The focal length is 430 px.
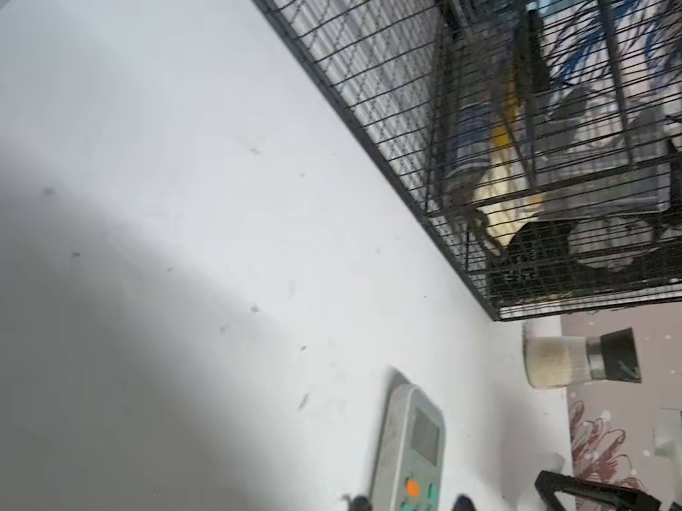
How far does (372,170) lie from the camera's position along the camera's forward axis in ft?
0.935

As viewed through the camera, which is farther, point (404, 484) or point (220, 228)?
point (404, 484)

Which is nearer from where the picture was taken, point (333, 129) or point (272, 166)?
point (272, 166)

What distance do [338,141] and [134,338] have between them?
155 millimetres

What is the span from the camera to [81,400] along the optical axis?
12.9 cm

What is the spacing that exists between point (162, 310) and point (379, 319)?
0.136m

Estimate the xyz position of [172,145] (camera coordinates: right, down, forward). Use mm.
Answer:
(-58, -37, 168)

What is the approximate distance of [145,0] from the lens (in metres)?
0.170

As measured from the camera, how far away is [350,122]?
0.267 m

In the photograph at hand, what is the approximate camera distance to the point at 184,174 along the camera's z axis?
0.169 meters

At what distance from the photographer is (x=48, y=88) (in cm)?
13.8

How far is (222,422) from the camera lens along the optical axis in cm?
16.2

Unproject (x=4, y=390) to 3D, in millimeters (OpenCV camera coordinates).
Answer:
(-78, 30, 117)

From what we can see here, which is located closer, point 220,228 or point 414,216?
point 220,228

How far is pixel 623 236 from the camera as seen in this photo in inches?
14.94

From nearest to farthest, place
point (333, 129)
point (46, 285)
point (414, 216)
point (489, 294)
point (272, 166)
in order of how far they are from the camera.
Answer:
point (46, 285)
point (272, 166)
point (333, 129)
point (414, 216)
point (489, 294)

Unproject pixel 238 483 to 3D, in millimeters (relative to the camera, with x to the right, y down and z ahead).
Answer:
(-35, 77, 163)

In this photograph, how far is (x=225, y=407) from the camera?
16.5 centimetres

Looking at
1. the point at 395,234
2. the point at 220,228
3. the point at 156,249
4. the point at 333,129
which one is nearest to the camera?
the point at 156,249

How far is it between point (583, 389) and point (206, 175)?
850 millimetres

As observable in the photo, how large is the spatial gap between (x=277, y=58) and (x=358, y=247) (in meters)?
0.100

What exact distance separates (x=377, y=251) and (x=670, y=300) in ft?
0.937

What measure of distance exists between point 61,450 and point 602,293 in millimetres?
403
